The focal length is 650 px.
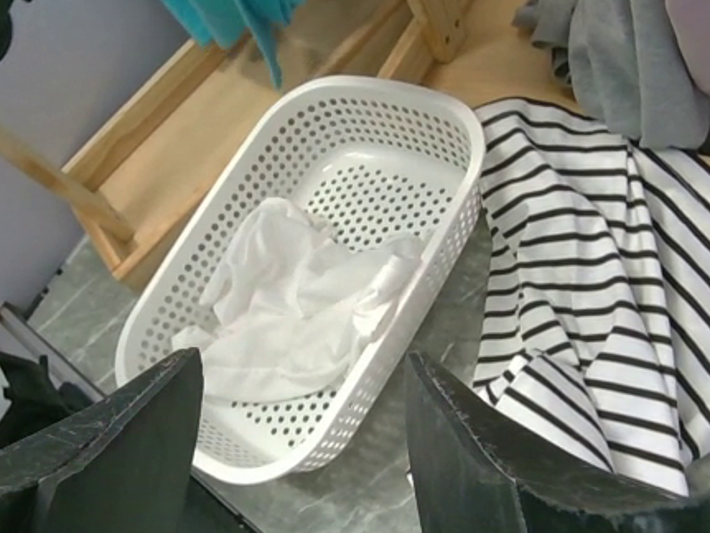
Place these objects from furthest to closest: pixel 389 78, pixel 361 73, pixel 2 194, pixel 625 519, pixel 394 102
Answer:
pixel 2 194 > pixel 361 73 > pixel 389 78 > pixel 394 102 > pixel 625 519

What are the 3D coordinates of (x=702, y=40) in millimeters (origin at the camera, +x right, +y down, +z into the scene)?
(184, -120, 354)

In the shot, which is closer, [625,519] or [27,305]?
[625,519]

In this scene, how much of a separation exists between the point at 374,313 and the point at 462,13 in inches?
14.71

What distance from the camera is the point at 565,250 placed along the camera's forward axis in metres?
0.477

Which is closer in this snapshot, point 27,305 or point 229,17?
point 229,17

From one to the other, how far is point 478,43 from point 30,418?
54.8 centimetres

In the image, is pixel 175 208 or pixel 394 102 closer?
pixel 394 102

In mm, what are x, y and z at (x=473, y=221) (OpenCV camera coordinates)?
(97, -37, 540)

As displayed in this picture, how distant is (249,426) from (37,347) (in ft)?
1.115

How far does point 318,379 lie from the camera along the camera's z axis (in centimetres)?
53.5

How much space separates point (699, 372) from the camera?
42.9 centimetres

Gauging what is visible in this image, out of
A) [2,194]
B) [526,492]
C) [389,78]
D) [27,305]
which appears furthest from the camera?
[27,305]

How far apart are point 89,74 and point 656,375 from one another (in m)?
0.716

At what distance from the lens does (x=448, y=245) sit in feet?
1.669

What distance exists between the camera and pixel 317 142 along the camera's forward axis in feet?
2.160

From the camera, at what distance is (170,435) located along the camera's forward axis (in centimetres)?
11.7

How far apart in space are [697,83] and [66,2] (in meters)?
0.670

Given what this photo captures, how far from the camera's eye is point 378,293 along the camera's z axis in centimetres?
45.6

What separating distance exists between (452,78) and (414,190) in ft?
0.437

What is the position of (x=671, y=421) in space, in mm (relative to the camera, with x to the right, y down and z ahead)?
(193, 95, 401)

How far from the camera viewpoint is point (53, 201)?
0.814 meters

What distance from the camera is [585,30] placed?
17.45 inches
